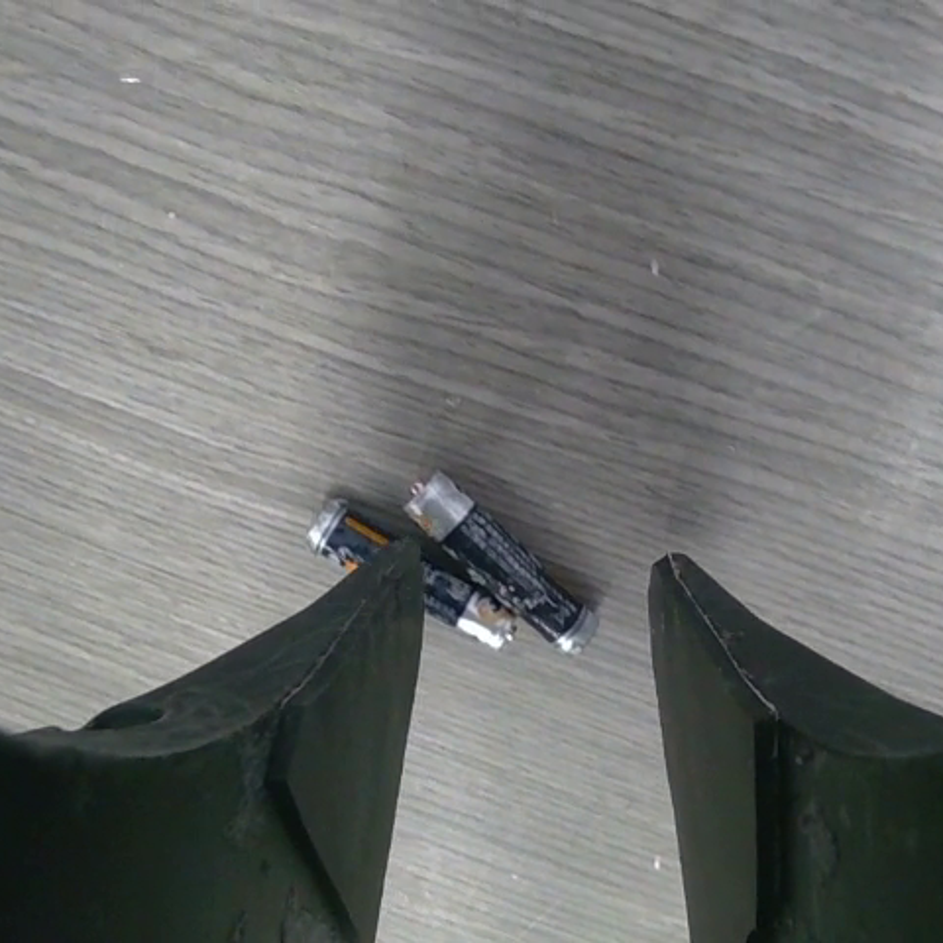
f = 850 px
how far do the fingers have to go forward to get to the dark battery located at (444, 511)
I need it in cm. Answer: Along where the gripper points, the separation between its tips and the dark battery located at (444, 511) is 0.9 cm.
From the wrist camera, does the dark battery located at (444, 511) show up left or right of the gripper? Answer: For alignment with the dark battery located at (444, 511), the direction of travel is left.
